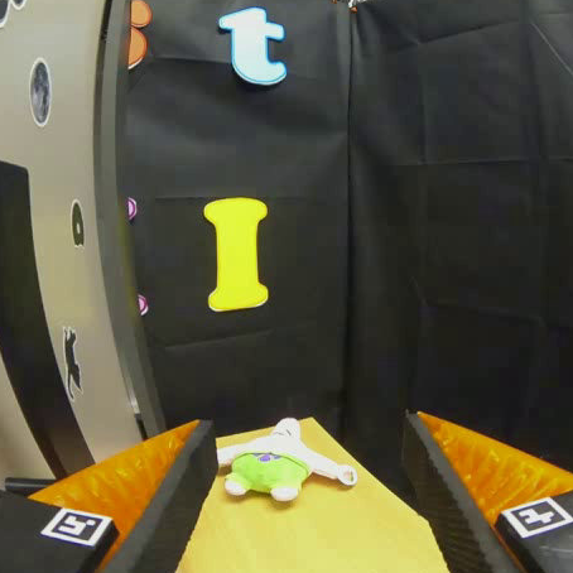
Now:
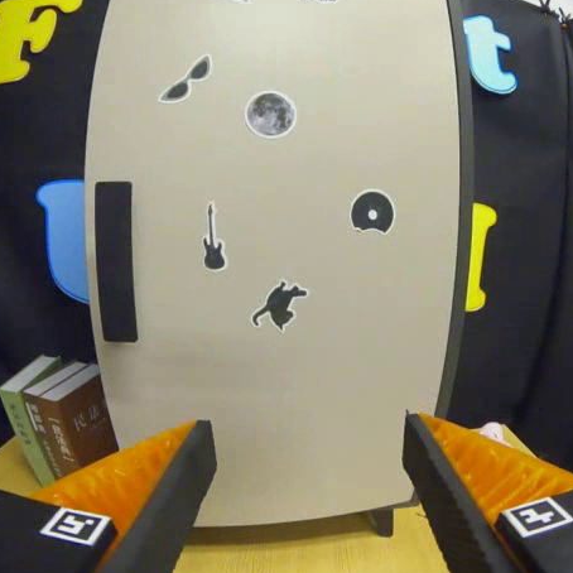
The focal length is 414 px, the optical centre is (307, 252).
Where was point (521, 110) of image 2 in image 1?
[295, 99]
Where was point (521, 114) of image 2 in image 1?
[295, 103]
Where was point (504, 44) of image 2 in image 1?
[276, 34]
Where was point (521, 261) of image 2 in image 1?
[307, 251]
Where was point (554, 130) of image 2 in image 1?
[334, 115]
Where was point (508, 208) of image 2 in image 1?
[280, 199]
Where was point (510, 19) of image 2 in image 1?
[289, 8]
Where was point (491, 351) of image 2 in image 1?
[294, 345]
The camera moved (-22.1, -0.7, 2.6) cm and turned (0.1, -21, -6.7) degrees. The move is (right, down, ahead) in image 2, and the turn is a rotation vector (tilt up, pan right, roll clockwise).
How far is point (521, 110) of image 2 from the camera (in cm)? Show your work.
Match in image 1: (295, 99)
Lens distortion: too large to triangulate
Depth ≈ 111.0 cm
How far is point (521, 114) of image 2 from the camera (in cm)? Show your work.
Match in image 1: (295, 103)
Lens distortion: too large to triangulate
Depth ≈ 111.1 cm
